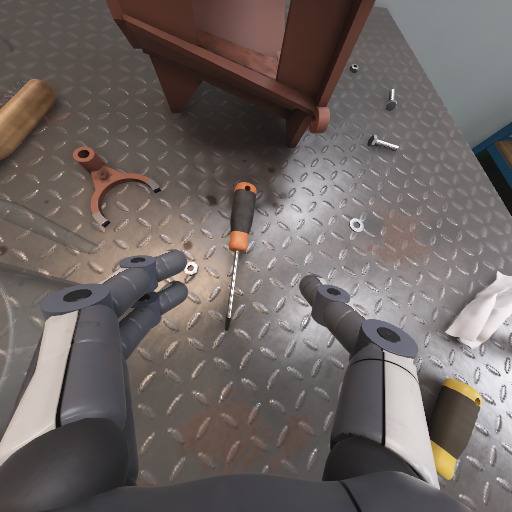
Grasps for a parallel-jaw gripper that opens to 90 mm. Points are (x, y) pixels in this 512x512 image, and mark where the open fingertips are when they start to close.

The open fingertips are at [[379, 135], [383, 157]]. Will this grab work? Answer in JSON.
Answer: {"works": true}

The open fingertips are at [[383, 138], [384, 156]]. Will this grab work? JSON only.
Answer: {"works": true}

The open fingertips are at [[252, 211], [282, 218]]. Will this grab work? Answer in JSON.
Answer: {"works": false, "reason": "finger_hits_object"}

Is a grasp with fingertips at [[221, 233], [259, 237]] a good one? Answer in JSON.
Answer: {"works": true}

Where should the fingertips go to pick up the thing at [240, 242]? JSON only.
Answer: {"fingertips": [[221, 252], [253, 256]]}

